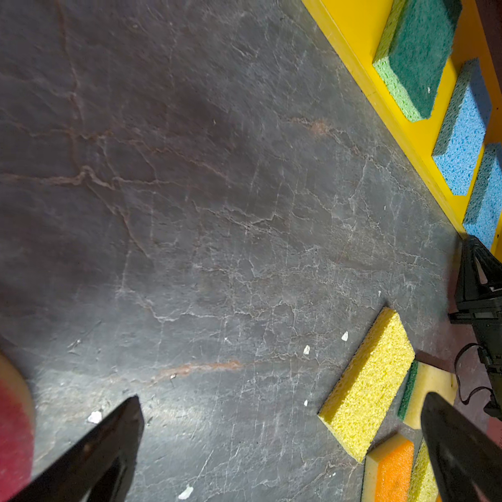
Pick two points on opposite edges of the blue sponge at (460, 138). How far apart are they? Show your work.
Actual size ≈ 12.3 cm
Endpoints: (447, 183), (481, 73)
Size in the image = √((481 − 447)² + (183 − 73)²) = 115 px
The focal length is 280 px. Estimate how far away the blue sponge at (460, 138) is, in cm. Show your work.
Depth = focal length × actual size ÷ size in the image = 280 × 12.3 ÷ 115 = 29.9 cm
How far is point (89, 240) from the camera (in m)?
0.129
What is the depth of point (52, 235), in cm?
12.1
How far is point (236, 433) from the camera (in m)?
0.193
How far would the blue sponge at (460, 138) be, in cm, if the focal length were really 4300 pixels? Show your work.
Depth = focal length × actual size ÷ size in the image = 4300 × 12.3 ÷ 115 = 459.9 cm
